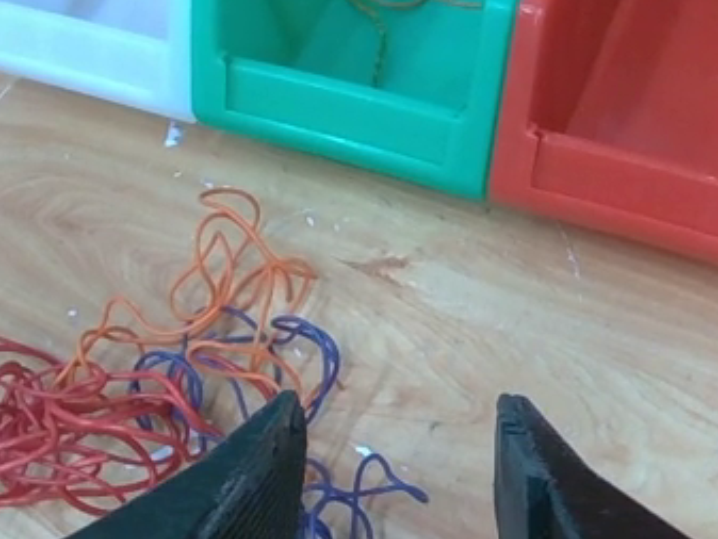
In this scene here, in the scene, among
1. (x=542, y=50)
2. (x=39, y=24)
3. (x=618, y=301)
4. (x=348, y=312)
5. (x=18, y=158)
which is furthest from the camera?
(x=18, y=158)

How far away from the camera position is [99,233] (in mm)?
384

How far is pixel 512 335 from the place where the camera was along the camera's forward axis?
321 mm

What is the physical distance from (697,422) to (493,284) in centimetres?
8.7

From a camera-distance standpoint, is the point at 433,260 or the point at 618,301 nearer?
the point at 618,301

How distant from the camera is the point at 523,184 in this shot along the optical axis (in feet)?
1.004

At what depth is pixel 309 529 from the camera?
0.993 ft

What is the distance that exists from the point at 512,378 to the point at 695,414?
63 millimetres

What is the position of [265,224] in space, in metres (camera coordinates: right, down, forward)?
(-0.036, -0.017, 0.367)

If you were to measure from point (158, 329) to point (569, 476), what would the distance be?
0.271 metres

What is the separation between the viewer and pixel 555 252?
0.332m

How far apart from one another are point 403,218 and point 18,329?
0.158 meters

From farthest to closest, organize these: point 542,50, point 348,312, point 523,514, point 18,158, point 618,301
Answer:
point 18,158 → point 348,312 → point 618,301 → point 542,50 → point 523,514

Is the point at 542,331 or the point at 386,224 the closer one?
the point at 542,331

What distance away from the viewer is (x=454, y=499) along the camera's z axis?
300 mm

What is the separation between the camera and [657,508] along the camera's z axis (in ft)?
0.929

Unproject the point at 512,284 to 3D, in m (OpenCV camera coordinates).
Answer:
(0.057, 0.006, 0.331)

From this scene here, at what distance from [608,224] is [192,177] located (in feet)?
0.574

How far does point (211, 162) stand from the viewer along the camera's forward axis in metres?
0.387

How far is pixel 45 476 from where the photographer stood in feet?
1.076

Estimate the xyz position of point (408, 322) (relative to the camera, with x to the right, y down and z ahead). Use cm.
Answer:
(1.9, 2.0, 33.3)

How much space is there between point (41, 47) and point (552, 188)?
219 millimetres

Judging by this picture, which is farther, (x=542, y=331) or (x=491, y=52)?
(x=542, y=331)
